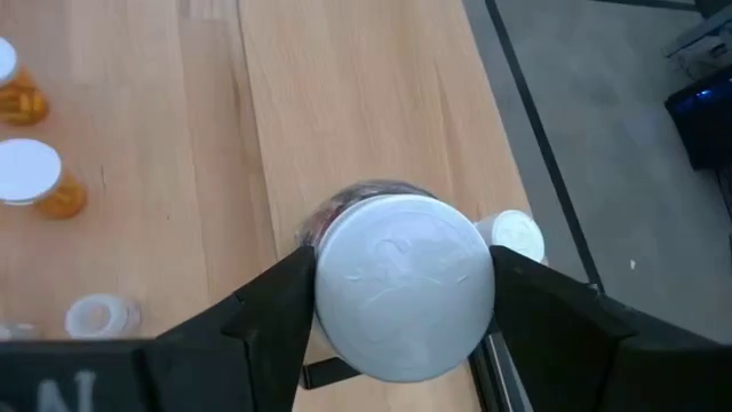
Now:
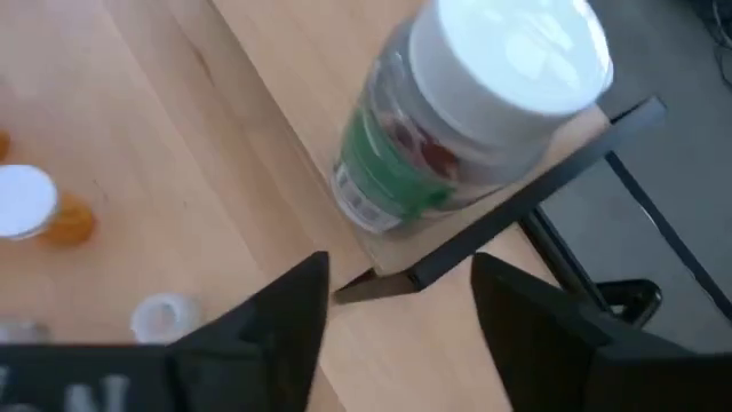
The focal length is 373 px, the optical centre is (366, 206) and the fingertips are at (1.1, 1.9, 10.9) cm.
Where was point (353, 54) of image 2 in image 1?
[347, 157]
